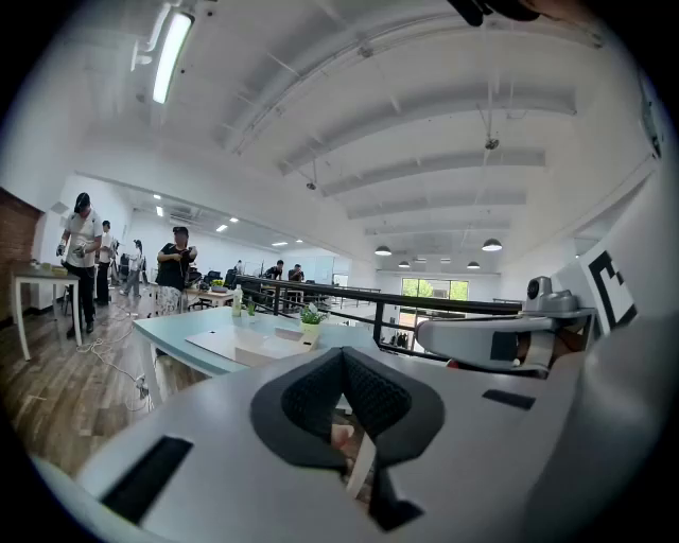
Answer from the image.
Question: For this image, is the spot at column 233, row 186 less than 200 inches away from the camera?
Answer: Yep.

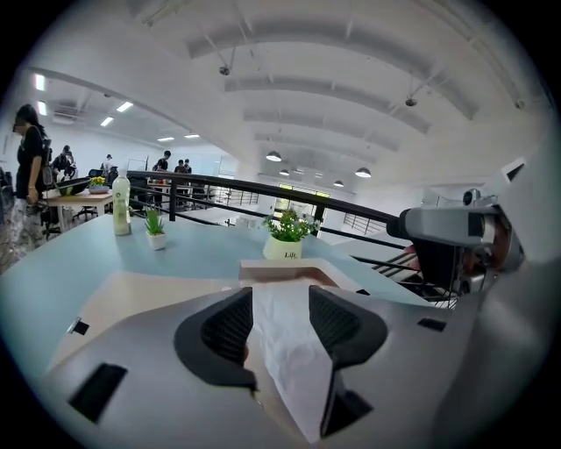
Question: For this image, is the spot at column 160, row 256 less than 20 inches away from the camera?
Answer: Yep.

